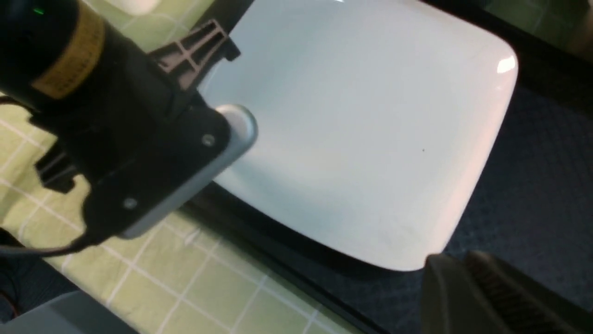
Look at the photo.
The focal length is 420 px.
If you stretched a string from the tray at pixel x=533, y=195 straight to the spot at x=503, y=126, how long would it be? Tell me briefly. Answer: It comes to 6.5 centimetres.
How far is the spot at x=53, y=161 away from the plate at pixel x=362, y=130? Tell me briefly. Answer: Close to 23.6 centimetres.
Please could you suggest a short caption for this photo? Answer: Robot gripper over an empty white dish
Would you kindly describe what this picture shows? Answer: A smooth, empty white plate or tray rests on a dark surface beside a pale green grid-patterned area, with dark gripper parts reaching in from the left and the lower right.
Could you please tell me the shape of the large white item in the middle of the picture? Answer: Rectangular with rounded corners
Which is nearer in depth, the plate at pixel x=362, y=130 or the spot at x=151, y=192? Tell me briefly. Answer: Should be the spot at x=151, y=192.
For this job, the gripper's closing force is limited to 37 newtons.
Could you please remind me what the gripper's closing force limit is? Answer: The closing force is limited to 37 newtons.
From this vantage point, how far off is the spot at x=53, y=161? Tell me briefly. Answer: Estimated at 24.7 centimetres.
